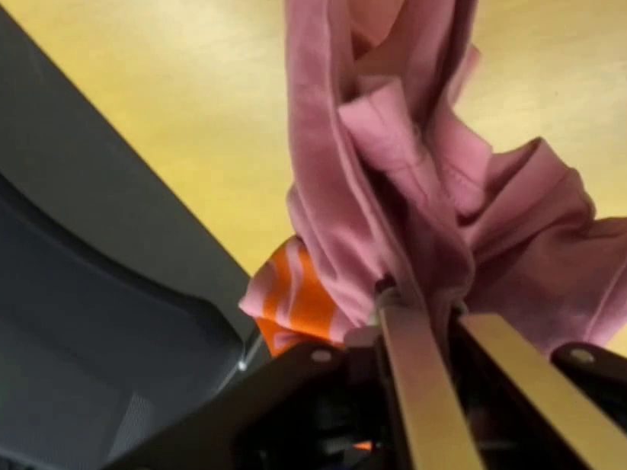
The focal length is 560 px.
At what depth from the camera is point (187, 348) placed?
781mm

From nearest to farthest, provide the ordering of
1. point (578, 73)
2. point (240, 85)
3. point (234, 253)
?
point (578, 73) < point (240, 85) < point (234, 253)

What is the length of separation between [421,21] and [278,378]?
0.097 metres

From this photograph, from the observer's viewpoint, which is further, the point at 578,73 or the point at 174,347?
the point at 174,347

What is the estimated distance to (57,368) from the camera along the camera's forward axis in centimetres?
67.4

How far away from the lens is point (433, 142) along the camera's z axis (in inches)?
5.72

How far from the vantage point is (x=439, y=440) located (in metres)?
0.085

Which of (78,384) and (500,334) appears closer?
(500,334)

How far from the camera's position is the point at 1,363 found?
63.4 centimetres

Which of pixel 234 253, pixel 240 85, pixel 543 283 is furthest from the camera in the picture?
pixel 234 253

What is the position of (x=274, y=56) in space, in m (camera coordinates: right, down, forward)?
(-0.028, -0.129, 0.404)

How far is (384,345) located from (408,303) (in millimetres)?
14

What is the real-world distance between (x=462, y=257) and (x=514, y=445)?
5.0cm

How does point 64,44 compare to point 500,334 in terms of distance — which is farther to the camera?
point 64,44

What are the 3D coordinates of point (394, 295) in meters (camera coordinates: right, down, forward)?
(0.020, 0.015, 0.137)

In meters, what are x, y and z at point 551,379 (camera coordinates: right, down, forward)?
(0.044, 0.027, 0.104)

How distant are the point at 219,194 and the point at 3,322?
1.023 feet

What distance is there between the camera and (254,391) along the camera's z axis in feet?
0.339

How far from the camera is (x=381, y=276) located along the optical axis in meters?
0.145

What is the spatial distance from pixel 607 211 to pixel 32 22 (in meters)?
0.474

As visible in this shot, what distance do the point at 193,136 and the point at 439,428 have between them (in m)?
0.428

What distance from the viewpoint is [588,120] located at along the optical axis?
39.4 cm

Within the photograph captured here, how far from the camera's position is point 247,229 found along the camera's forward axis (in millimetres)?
573
